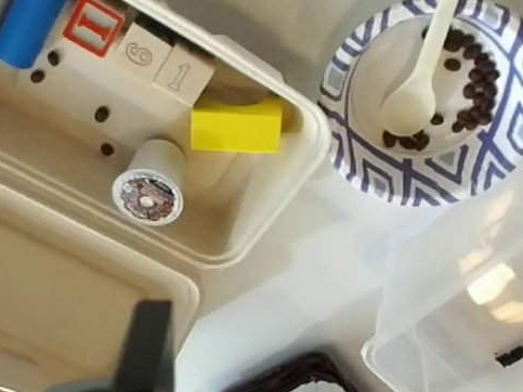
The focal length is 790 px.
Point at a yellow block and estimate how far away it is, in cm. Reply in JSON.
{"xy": [237, 127], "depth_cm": 53.3}
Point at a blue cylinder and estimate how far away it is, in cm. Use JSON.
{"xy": [29, 16], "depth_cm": 50.5}
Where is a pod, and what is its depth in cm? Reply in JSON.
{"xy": [152, 186], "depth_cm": 54.3}
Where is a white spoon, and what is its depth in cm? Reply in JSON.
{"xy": [429, 62], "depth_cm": 50.8}
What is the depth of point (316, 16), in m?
0.522
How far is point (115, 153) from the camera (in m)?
0.586
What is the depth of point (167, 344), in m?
0.138
